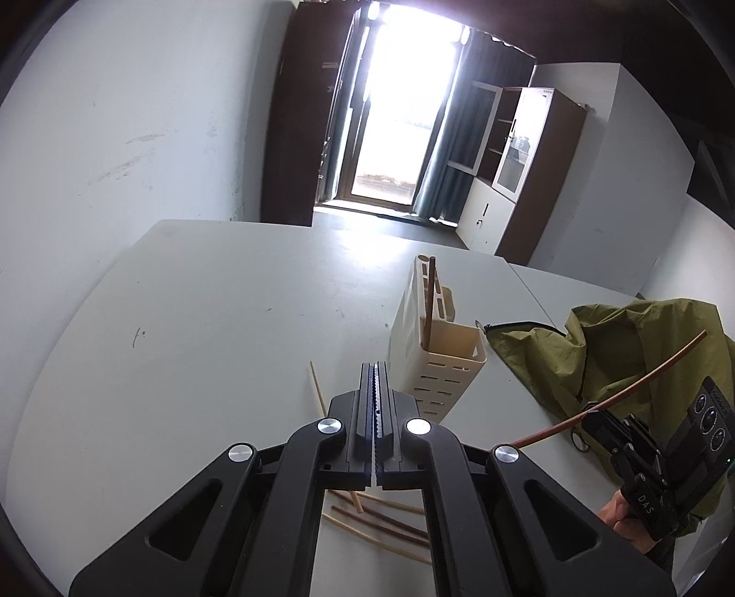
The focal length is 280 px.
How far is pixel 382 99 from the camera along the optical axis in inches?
94.90

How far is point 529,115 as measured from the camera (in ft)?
5.384

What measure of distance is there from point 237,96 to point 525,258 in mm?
2490

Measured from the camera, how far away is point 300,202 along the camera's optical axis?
2096mm

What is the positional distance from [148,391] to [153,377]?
0.092 ft

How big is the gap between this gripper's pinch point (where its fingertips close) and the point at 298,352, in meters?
0.350

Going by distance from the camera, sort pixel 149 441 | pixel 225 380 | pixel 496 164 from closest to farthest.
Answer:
pixel 149 441 < pixel 225 380 < pixel 496 164

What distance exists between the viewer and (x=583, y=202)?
1601 mm

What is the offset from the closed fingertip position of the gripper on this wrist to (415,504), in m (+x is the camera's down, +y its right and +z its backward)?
(0.217, 0.059, -0.162)

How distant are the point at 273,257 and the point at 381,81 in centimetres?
279.4

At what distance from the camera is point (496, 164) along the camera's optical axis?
7.391 feet

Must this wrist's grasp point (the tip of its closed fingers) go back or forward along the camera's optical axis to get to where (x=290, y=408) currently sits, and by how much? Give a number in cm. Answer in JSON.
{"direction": "forward", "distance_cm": 24.7}

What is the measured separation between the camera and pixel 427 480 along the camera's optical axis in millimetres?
71

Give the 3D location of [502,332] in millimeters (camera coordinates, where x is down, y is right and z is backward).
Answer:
(56, 289, -564)

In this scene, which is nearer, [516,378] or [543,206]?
[516,378]

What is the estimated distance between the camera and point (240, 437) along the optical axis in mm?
321

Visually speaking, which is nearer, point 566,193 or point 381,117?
point 566,193

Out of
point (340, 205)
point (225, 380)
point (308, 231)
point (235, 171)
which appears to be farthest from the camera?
point (340, 205)

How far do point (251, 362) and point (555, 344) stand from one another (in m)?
0.568

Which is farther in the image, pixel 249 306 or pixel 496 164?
pixel 496 164

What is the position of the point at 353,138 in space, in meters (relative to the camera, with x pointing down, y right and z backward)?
(-1.789, -0.173, -2.633)

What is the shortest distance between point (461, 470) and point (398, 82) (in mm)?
3275

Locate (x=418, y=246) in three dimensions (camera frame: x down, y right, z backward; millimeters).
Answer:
(-184, 151, -840)

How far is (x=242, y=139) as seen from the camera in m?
1.311

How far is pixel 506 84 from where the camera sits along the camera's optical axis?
6.652ft

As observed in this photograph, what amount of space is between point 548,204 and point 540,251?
42.8cm

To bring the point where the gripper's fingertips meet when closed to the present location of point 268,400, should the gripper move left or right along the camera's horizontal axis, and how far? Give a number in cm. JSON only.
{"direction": "left", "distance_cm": 14.6}
